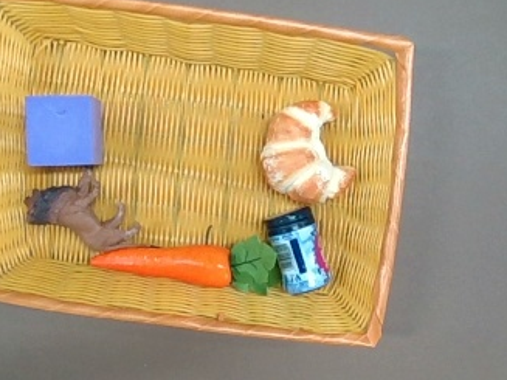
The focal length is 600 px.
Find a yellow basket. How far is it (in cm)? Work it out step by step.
Position in the image: (189, 81)
Endpoints: (159, 323), (199, 9)
Size in the image = √((199 − 159)² + (323 − 9)²) = 317 px
Actual size ≈ 28.2 cm
Depth = focal length × actual size / size in the image = 600 × 28.2 / 317 = 53.4 cm
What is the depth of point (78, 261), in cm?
60.8
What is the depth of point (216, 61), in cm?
58.0
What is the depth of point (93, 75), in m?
0.584
